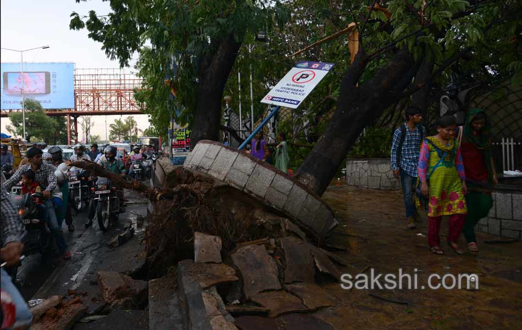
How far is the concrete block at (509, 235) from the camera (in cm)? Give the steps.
Edges: (500, 233), (521, 235)
Real size ≈ 30.0 cm
Apparent size = sqrt((521 - 500)^2 + (235 - 233)^2) = 21 px
Focal length ≈ 410 px
Depth = focal length * real size / apparent size = 410 * 30.0 / 21 = 585.7 cm
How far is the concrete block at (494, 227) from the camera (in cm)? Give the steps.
Edges: (494, 218), (494, 235)
Real size ≈ 24.2 cm
Apparent size = 235 - 218 = 17 px
Depth = focal length * real size / apparent size = 410 * 24.2 / 17 = 583.6 cm
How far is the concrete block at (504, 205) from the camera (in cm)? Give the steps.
Edges: (503, 193), (503, 218)
Real size ≈ 35.4 cm
Apparent size = 218 - 193 = 25 px
Depth = focal length * real size / apparent size = 410 * 35.4 / 25 = 580.6 cm
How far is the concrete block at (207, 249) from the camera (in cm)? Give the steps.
Edges: (204, 233), (204, 263)
Real size ≈ 28.4 cm
Apparent size = 263 - 233 = 30 px
Depth = focal length * real size / apparent size = 410 * 28.4 / 30 = 388.1 cm
